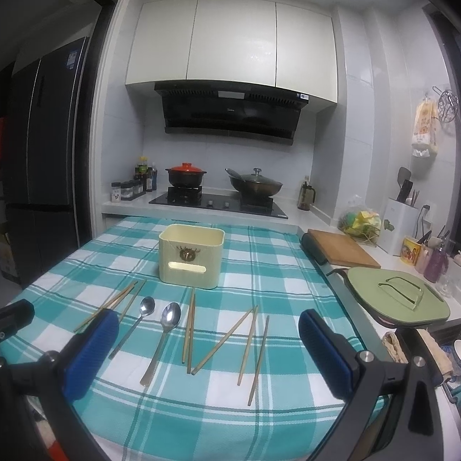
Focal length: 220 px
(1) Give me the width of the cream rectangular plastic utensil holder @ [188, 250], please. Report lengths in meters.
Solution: 0.155 meters
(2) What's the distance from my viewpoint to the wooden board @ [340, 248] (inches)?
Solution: 27.2 inches
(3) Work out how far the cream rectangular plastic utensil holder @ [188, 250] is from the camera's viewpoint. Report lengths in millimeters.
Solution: 523 millimeters
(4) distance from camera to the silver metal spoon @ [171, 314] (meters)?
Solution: 0.428 meters
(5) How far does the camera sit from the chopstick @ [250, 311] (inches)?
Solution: 19.2 inches
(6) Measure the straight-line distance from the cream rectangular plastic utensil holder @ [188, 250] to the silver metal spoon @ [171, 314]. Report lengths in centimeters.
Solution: 16.3 centimeters
